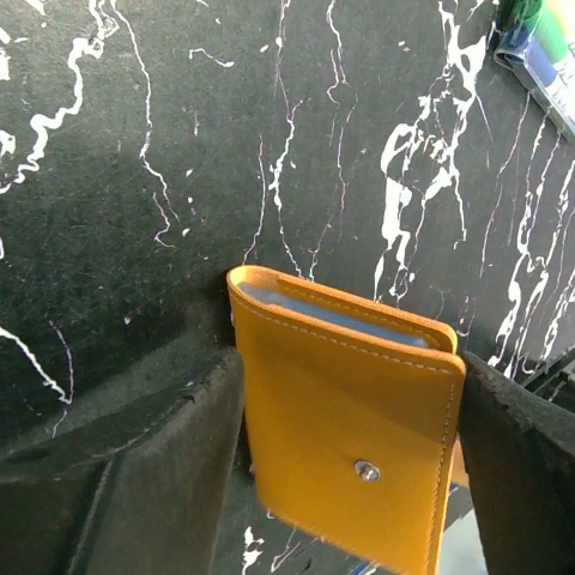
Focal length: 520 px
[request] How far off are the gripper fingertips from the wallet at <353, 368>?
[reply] 1.0 cm
